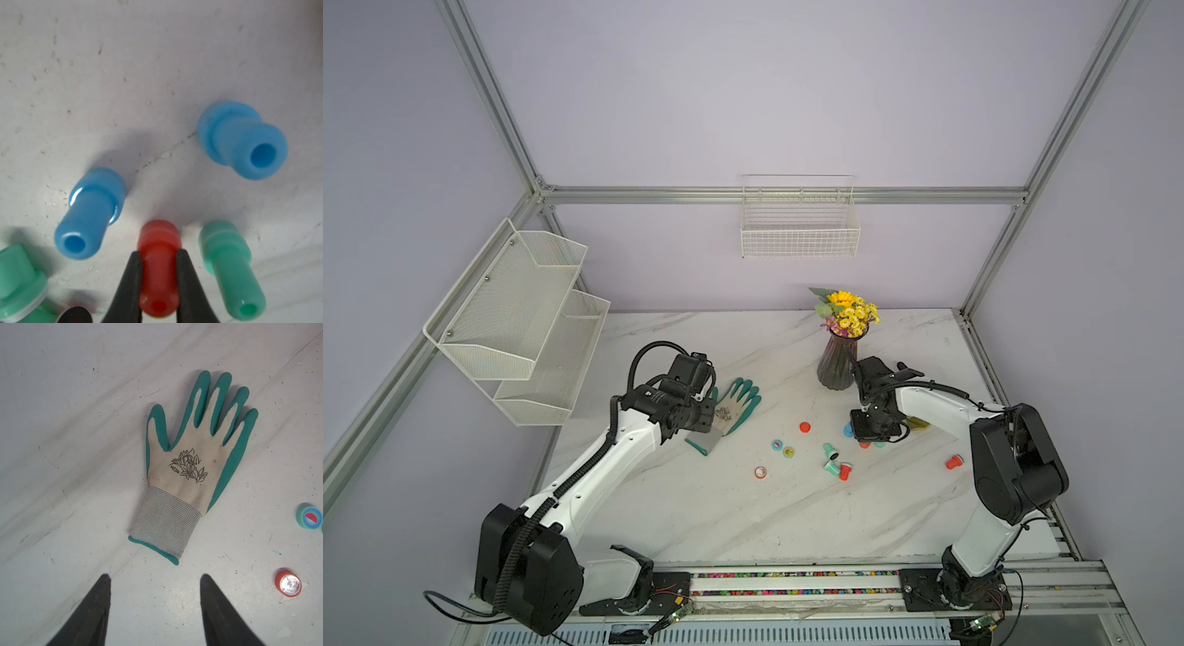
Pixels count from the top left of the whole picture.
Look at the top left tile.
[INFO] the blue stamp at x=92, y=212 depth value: 7 centimeters
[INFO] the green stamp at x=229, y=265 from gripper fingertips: 4 centimeters
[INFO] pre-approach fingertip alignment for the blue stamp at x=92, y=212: left 3 centimeters / up 4 centimeters
